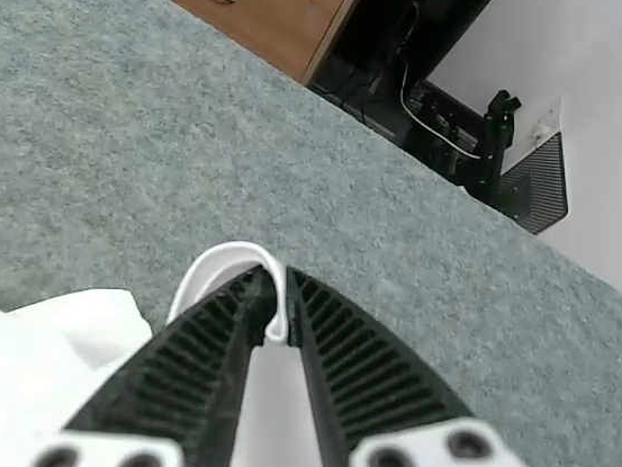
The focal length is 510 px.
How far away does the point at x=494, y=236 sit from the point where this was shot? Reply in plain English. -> Approximately 13.2 in.
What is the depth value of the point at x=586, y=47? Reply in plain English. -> 48.5 in, roughly.
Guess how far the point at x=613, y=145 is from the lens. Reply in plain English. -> Somewhere near 38.1 in.
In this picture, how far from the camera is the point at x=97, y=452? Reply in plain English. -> Depth: 3.0 in.
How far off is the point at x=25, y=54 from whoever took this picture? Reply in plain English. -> I'd estimate 10.8 in.
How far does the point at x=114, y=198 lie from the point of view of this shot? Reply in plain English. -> Depth: 9.9 in.
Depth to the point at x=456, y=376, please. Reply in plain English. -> Estimated at 10.6 in.
